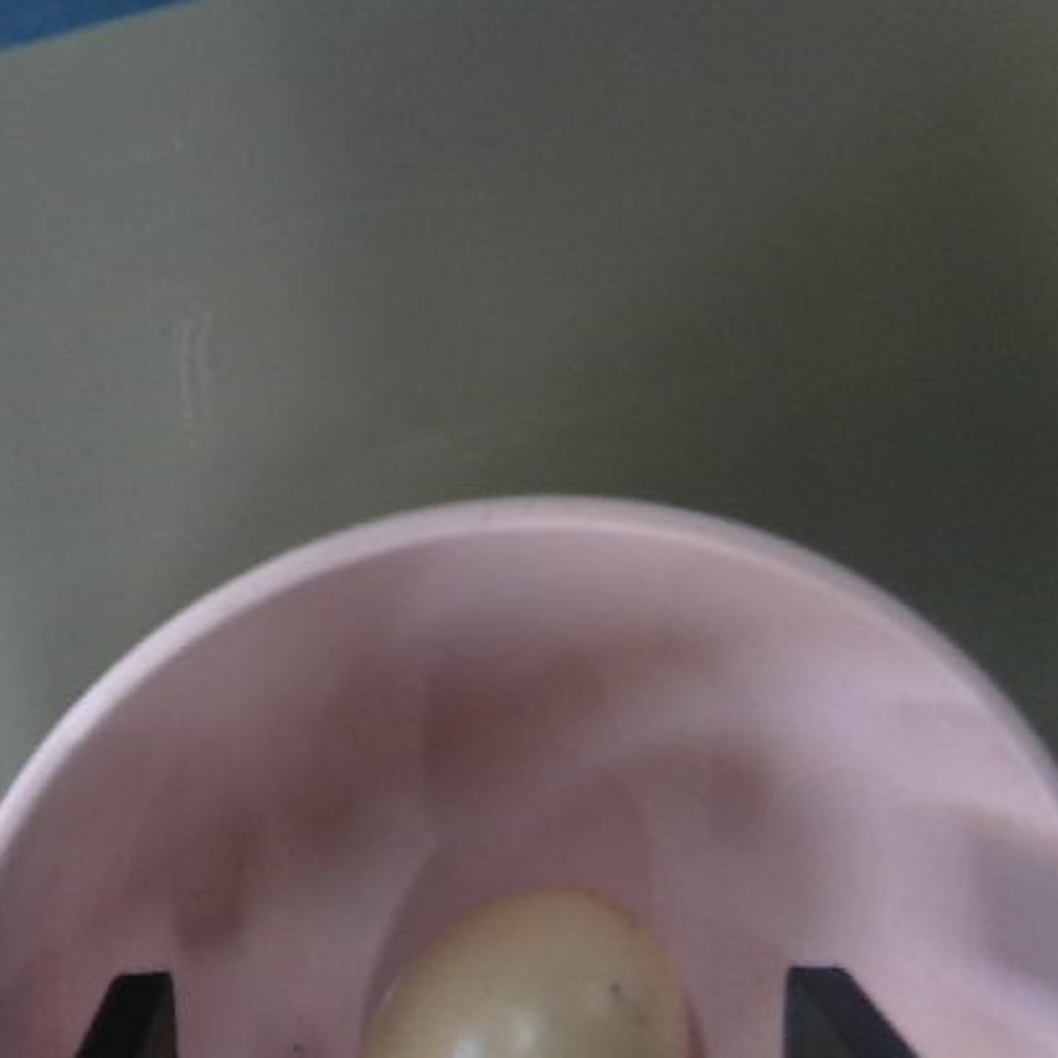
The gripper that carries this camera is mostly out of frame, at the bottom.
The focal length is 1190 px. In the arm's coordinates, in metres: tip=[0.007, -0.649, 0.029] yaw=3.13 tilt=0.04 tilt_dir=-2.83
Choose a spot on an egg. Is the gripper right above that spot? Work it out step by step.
Egg: pixel (526, 1048)
Spot straight below the gripper: (474, 1015)
Gap right in the image ≈ 0.005 m
Gap up in the image ≈ 0.000 m
Image right, in the arm's axes = (cos(yaw), sin(yaw)) = (cos(3.13), sin(3.13)) = (-1.000, 0.012)
Image up, in the arm's axes = (-sin(yaw), cos(yaw)) = (-0.012, -1.000)
Move = gap right × image right + gap up × image up = 0.005 × (-1.000, 0.012) + 0.000 × (-0.012, -1.000) = (-0.005, 0.000) m
New position = tip + move = (0.007, -0.649) + (-0.005, 0.000) = (0.002, -0.649) m
Distance to move = √((-0.005)² + 0.000²) = 0.005 m
Lined up (within 0.02 m)? 0.005 < 0.02, so yes
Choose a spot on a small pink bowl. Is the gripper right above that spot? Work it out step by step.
Small pink bowl: pixel (199, 737)
Spot straight below the gripper: (474, 1015)
Gap right in the image ≈ -0.034 m
Gap up in the image ≈ 0.041 m
Image right, in the arm's axes = (cos(yaw), sin(yaw)) = (cos(3.13), sin(3.13)) = (-1.000, 0.012)
Image up, in the arm's axes = (-sin(yaw), cos(yaw)) = (-0.012, -1.000)
Move = gap right × image right + gap up × image up = -0.034 × (-1.000, 0.012) + 0.041 × (-0.012, -1.000) = (0.034, -0.041) m
New position = tip + move = (0.007, -0.649) + (0.034, -0.041) = (0.041, -0.690) m
Distance to move = √(0.034² + (-0.041)²) = 0.053 m
Lined up (within 0.02 m)? 0.053 ≥ 0.02, so no
